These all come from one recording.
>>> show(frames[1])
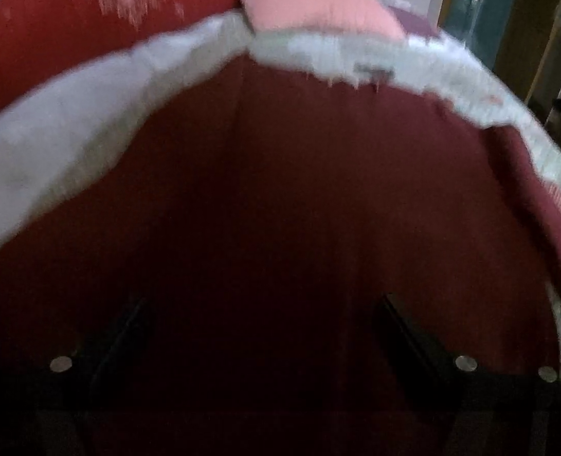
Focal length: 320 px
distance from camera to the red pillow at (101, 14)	36.0 centimeters
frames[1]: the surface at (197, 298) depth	17.1 centimeters
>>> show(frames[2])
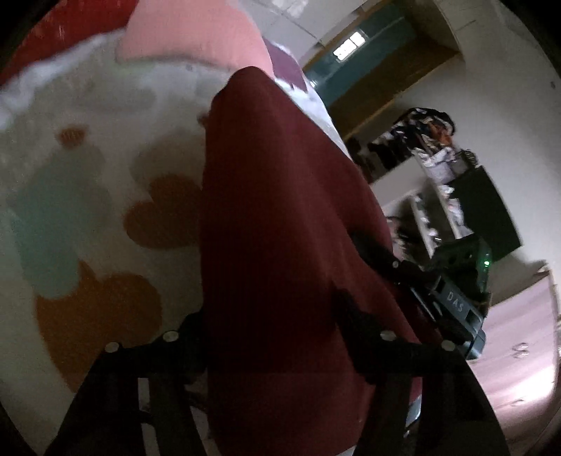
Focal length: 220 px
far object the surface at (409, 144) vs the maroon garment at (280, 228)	the surface at (409, 144)
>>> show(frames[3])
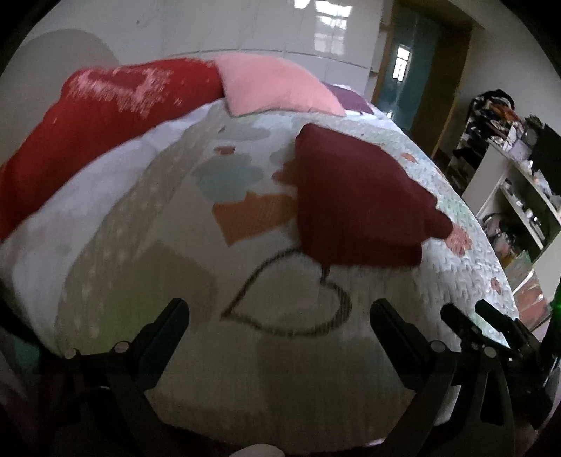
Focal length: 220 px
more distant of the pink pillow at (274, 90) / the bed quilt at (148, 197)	the pink pillow
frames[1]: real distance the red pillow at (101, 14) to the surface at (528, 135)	73.4 centimeters
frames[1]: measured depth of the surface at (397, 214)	23.2 centimeters
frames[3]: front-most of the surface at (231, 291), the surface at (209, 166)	the surface at (231, 291)
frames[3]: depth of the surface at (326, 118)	59.5 centimeters
